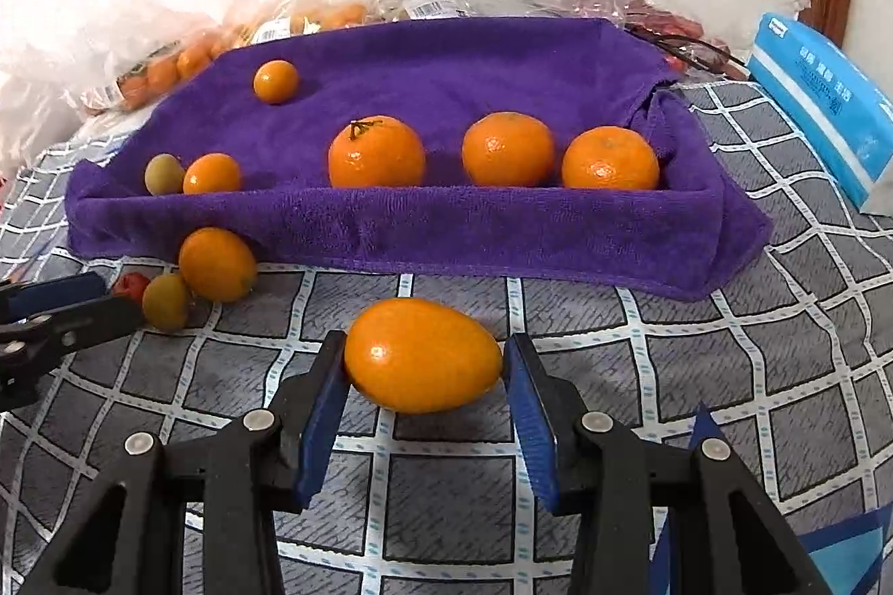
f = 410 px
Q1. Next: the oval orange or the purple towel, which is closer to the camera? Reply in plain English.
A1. It looks like the oval orange is nearer.

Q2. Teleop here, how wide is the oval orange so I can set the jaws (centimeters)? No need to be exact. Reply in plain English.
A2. 4 centimeters

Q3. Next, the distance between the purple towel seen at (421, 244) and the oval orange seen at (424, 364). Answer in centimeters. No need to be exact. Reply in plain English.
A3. About 6 centimeters, straight-line.

